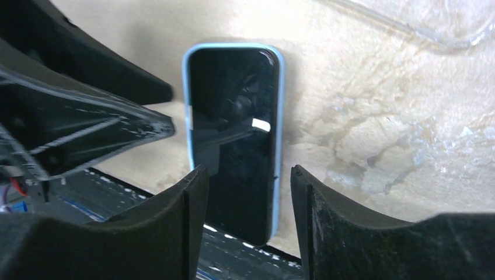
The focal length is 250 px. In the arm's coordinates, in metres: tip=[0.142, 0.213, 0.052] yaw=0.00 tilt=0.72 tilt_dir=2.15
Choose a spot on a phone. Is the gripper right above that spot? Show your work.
Phone: at (232, 71)
Spot straight below the gripper: (268, 154)
Gap right in the picture ≈ -0.026 m
Gap up in the picture ≈ 0.055 m
Picture right, in the arm's axes = (cos(yaw), sin(yaw)) = (cos(0.00), sin(0.00)) = (1.000, 0.000)
Picture up, in the arm's axes = (-sin(yaw), cos(yaw)) = (0.000, 1.000)
Move = gap right * picture right + gap up * picture up = -0.026 * (1.000, 0.000) + 0.055 * (0.000, 1.000) = (-0.026, 0.055) m
Target = tip + move = (0.142, 0.213) + (-0.026, 0.055) = (0.116, 0.268) m
Length of the move = sqrt((-0.026)^2 + 0.055^2) = 0.061 m
Lined up (within 0.02 m)? 0.061 >= 0.02, so no
